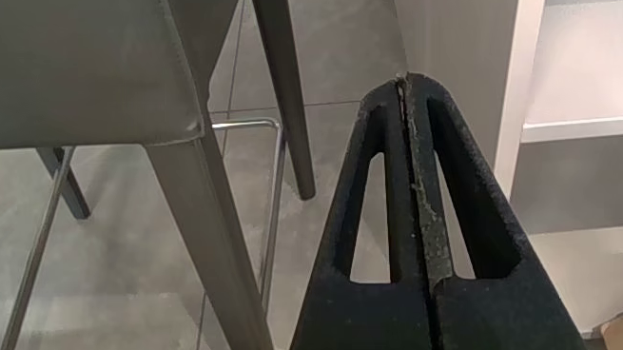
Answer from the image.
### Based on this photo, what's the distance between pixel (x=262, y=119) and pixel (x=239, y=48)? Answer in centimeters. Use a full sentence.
The vector from pixel (x=262, y=119) to pixel (x=239, y=48) has a length of 26.4 centimeters.

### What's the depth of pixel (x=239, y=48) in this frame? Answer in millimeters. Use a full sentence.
In this image, the depth of pixel (x=239, y=48) is roughly 1356 millimeters.

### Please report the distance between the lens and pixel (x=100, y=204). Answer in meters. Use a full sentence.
The distance from the camera to pixel (x=100, y=204) is 1.078 meters.

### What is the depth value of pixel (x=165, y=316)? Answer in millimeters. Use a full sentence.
Pixel (x=165, y=316) lies at roughly 921 millimeters from the camera.

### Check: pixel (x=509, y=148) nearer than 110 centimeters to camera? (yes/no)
Yes.

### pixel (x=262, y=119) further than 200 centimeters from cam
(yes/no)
No.

